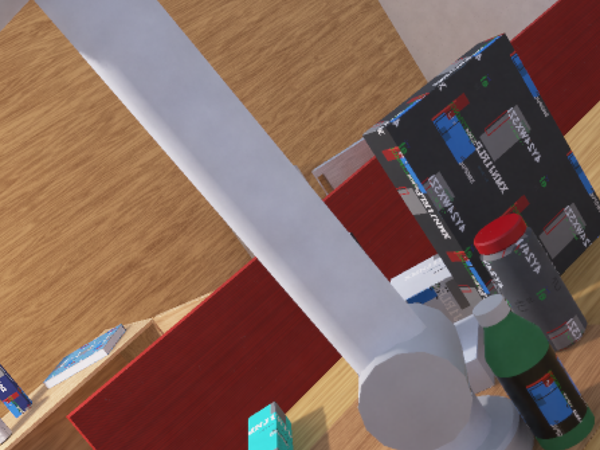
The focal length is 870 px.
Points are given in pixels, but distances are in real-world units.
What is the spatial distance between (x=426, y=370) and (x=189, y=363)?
746 mm

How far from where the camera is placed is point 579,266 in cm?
104.5

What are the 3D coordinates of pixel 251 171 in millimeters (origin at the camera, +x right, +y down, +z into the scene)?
(-39, -43, 710)

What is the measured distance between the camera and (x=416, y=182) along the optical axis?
0.977 meters

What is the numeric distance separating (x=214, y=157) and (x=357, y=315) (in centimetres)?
17.9

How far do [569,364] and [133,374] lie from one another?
73.6 cm

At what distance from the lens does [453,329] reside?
2.657ft

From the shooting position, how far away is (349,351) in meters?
0.753

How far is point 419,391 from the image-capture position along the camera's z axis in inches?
28.92

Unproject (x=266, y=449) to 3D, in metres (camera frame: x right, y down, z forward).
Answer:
(-0.040, 0.267, 1.033)

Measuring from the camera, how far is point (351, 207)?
159.5 cm

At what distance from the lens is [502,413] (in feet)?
2.608

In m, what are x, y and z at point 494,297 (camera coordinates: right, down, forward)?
(0.170, 0.063, 0.747)

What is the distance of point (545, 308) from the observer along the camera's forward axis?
2.876 ft

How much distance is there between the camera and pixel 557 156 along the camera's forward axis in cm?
106.2
